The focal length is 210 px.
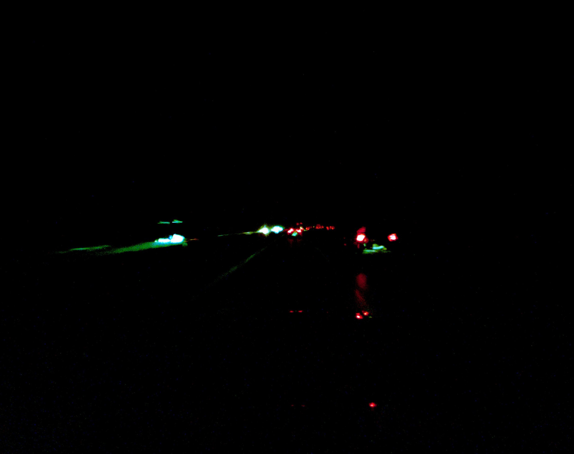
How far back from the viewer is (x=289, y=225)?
28.8 m

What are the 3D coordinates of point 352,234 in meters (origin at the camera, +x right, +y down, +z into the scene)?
(3.07, 0.45, 10.71)

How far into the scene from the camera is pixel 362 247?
27.7ft

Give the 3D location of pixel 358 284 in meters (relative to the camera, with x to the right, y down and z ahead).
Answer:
(1.82, 1.58, 5.84)

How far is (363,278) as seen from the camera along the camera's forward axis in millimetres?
6458

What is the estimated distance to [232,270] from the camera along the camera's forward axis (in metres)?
7.94

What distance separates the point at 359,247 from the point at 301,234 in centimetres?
2046

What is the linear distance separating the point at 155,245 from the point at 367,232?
8197 mm

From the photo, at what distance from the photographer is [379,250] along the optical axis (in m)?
8.14

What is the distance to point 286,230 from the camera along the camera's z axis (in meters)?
28.9

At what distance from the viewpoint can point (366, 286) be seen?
5.72m

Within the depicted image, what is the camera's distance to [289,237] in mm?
28900

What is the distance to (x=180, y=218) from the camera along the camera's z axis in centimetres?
3161

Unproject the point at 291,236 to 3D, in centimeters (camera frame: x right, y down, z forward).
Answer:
(0, 138, 2891)
